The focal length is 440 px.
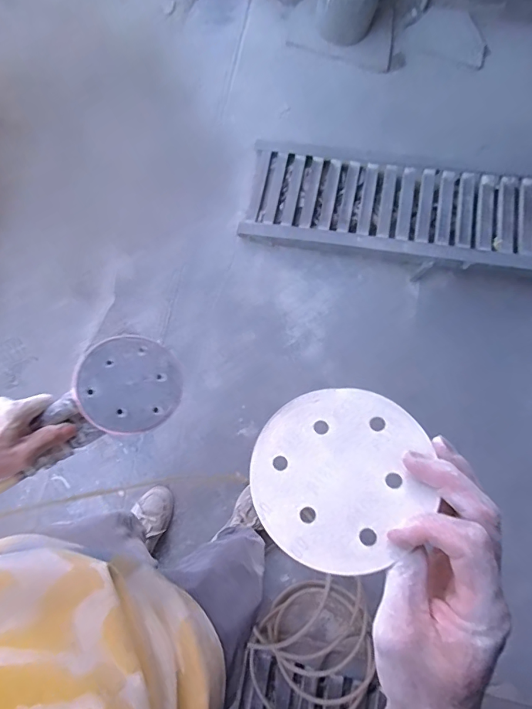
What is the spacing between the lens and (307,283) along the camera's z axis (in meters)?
1.400

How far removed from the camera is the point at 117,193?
1.484 metres

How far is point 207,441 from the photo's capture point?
4.264 feet

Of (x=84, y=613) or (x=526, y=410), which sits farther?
(x=526, y=410)

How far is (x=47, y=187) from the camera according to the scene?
1.452 m

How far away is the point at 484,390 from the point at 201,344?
2.875 feet

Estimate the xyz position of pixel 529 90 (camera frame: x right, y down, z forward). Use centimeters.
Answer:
(77.6, -77.9, 131.8)

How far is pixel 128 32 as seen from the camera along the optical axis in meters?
1.461

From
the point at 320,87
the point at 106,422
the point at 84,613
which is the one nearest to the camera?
the point at 84,613

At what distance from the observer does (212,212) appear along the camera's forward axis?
1459 mm

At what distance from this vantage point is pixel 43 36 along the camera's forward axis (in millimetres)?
1410

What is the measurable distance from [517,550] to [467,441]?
323 mm

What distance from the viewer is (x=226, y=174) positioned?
1452mm

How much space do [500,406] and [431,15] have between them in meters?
1.203

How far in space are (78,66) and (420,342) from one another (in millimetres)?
1466

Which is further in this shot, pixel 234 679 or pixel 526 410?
pixel 526 410

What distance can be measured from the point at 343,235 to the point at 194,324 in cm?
54.4

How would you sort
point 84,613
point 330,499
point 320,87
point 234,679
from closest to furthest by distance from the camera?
point 330,499 → point 84,613 → point 234,679 → point 320,87

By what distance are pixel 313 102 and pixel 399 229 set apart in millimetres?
500

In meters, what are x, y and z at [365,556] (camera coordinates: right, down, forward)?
(0.058, 0.119, 0.259)

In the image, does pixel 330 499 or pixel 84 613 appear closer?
pixel 330 499

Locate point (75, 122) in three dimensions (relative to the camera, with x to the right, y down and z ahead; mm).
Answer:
(-656, -797, 1477)

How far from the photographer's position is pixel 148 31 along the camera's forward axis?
1.453 m
